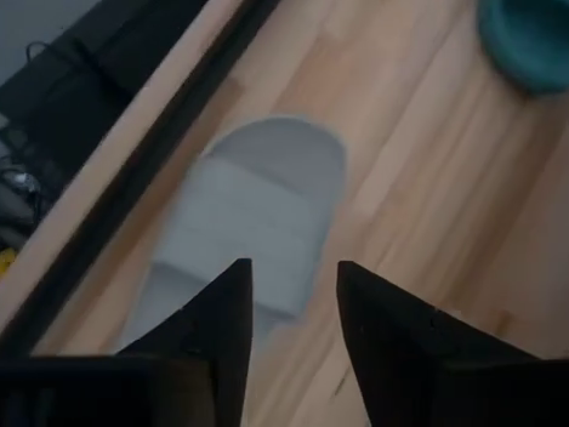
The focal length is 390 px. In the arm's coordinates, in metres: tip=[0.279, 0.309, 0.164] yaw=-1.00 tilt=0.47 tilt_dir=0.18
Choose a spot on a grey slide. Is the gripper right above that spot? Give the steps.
Grey slide: pixel (251, 215)
Going straight down, the gripper lands at: (228, 260)
Error right in the image ≈ 0.006 m
Error up in the image ≈ 0.027 m
Image right, in the arm's axes = (cos(yaw), sin(yaw)) = (cos(-1.00), sin(-1.00)) = (0.540, -0.841)
Image up, in the arm's axes = (-sin(yaw), cos(yaw)) = (0.841, 0.540)
Move = error right × image right + error up × image up = 0.006 × (0.540, -0.841) + 0.027 × (0.841, 0.540) = (0.026, 0.010) m
Target = tip + move = (0.279, 0.309) + (0.026, 0.010) = (0.305, 0.319) m
Distance to move = √(0.026² + 0.010²) = 0.028 m
Lined up (within 0.02 m)? 0.028 ≥ 0.02, so no
